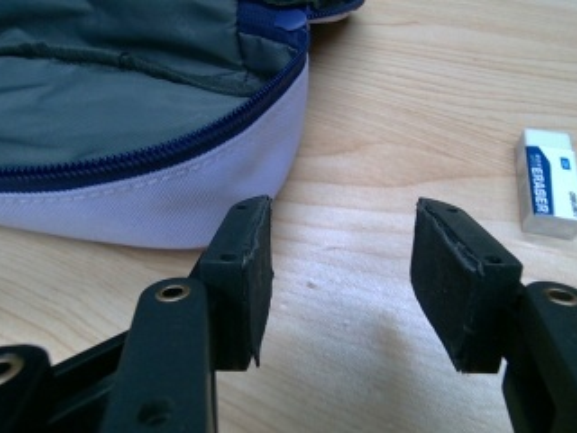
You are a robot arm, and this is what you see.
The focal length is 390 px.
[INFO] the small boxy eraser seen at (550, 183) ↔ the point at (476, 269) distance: 8.8 centimetres
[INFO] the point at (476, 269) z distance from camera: 6.9 centimetres
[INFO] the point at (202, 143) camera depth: 10.1 centimetres
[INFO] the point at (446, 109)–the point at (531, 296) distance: 12.8 centimetres
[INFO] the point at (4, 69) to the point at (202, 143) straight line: 16.4 centimetres
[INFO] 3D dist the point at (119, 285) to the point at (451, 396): 11.1 centimetres
